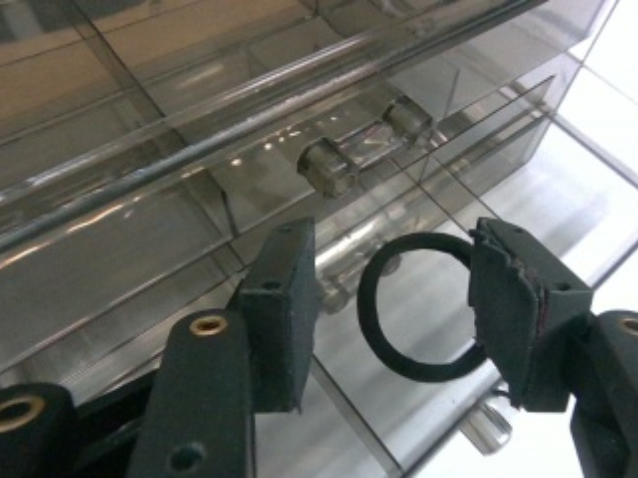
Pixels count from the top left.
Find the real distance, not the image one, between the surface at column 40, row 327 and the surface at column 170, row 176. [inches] 1.6 inches or so.
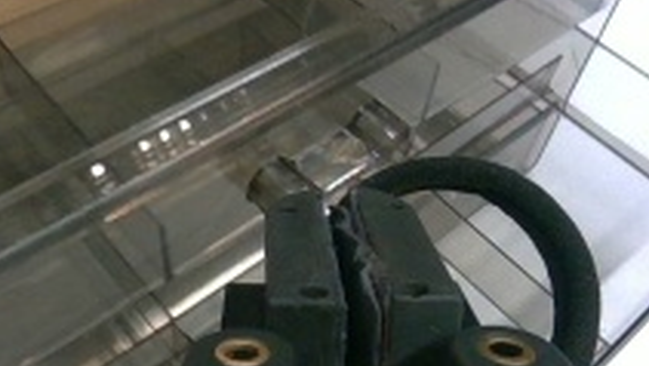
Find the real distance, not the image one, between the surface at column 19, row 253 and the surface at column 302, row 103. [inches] 2.1 inches or so.
